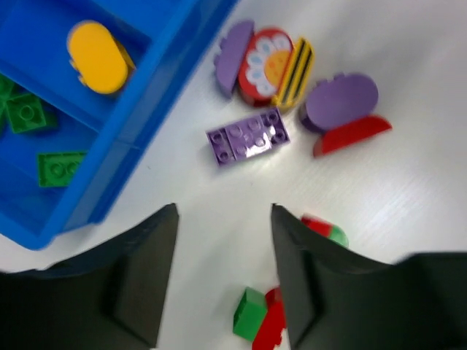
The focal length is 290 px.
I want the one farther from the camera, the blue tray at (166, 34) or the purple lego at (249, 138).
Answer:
the purple lego
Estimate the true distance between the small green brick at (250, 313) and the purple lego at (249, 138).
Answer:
6 inches
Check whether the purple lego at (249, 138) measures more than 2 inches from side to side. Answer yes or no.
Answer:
no
